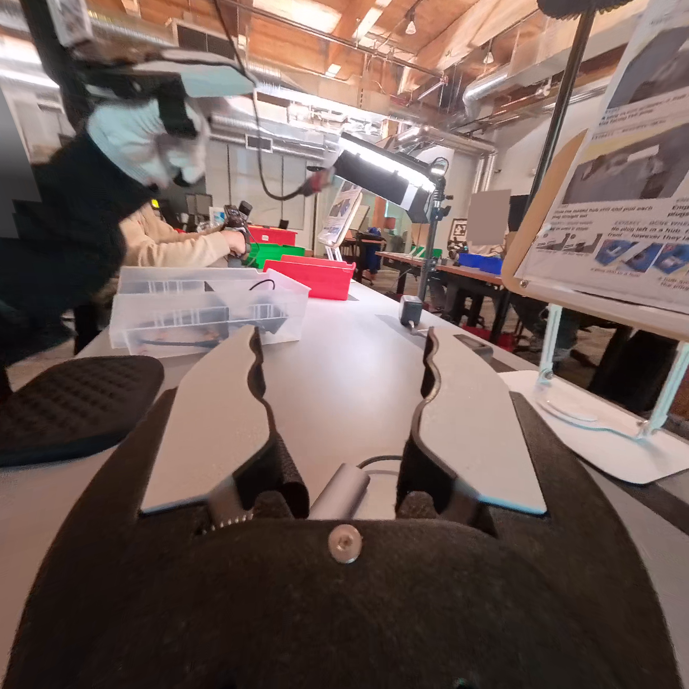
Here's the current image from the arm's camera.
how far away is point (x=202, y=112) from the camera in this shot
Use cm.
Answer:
roughly 26.6 cm
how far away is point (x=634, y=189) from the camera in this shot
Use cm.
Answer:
roughly 33.1 cm
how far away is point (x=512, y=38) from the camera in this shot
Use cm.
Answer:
roughly 371.2 cm
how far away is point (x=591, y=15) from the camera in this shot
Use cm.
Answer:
roughly 112.8 cm
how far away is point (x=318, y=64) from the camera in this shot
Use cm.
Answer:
roughly 437.8 cm
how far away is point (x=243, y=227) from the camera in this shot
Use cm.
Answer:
roughly 99.3 cm
